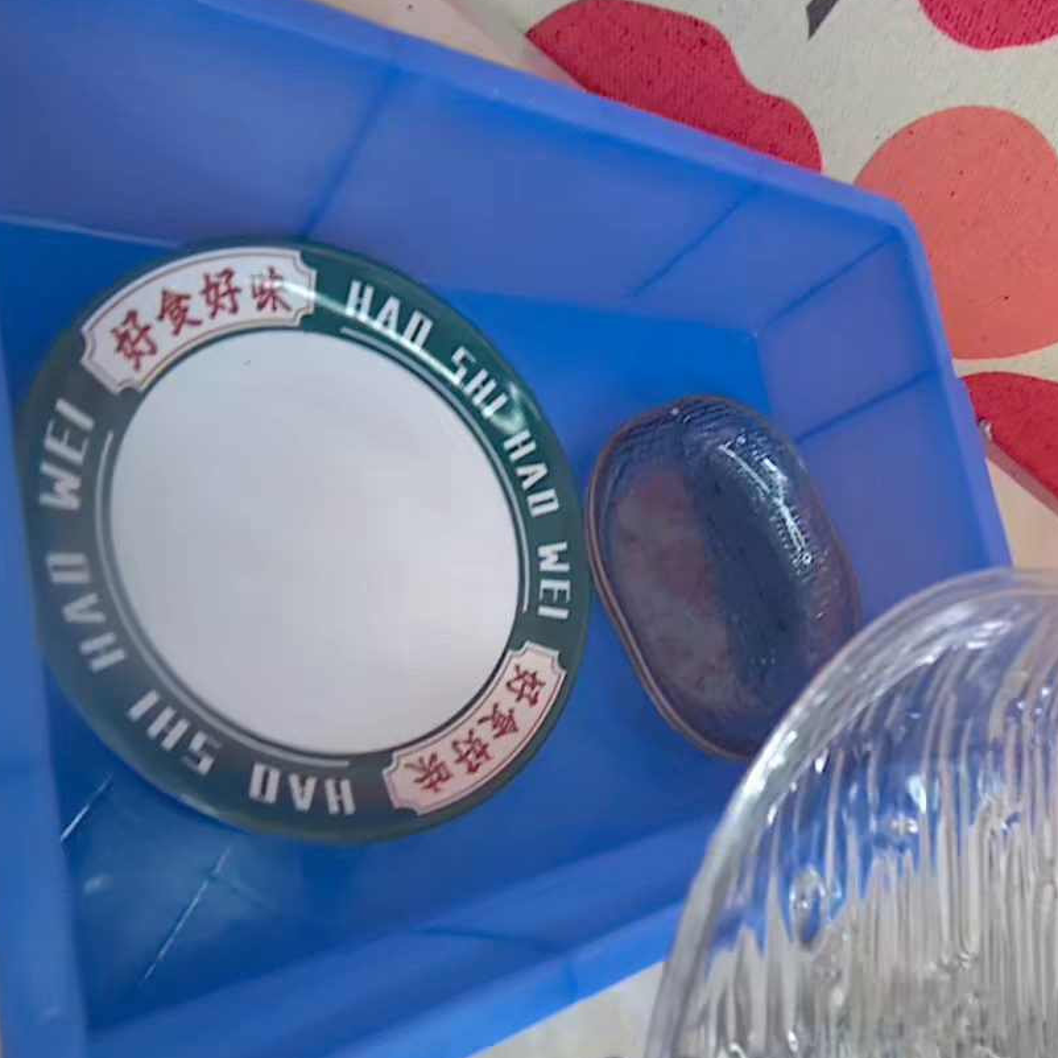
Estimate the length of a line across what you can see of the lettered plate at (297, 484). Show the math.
Physical size ~ 17.5 cm
Edge pixels: (267, 242), (345, 840)
Apparent size = sqrt((345 - 267)**2 + (840 - 242)**2) = 603 px
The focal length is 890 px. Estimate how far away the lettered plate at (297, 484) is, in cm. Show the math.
Depth = focal length * physical size / apparent size = 890 * 17.5 / 603 = 25.8 cm
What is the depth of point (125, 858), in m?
0.239
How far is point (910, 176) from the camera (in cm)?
48.3
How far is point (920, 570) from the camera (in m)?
0.401
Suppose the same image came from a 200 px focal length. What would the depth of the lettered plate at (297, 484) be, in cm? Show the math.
Depth = focal length * physical size / apparent size = 200 * 17.5 / 603 = 5.8 cm
